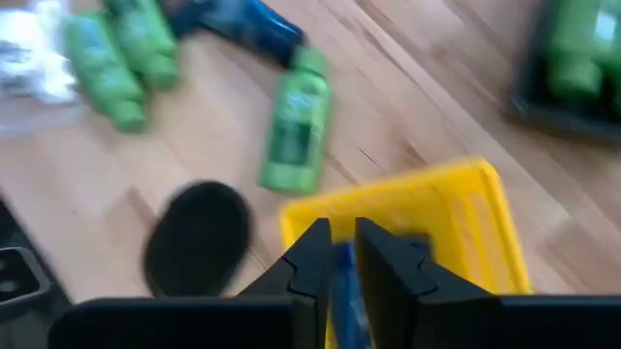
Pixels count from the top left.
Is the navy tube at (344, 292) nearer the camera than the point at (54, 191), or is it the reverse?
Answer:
the navy tube at (344, 292)
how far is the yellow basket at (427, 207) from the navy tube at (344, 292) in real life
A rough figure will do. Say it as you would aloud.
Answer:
seventy-nine millimetres
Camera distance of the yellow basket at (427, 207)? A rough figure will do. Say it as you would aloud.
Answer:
two hundred nine millimetres
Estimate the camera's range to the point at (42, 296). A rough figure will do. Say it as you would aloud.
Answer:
two hundred twenty-six millimetres
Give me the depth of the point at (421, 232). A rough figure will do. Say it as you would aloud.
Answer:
two hundred seven millimetres
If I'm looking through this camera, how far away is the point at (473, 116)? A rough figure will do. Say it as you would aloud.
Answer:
two hundred sixteen millimetres
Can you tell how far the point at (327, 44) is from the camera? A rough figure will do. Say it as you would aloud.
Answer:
two hundred thirty-five millimetres
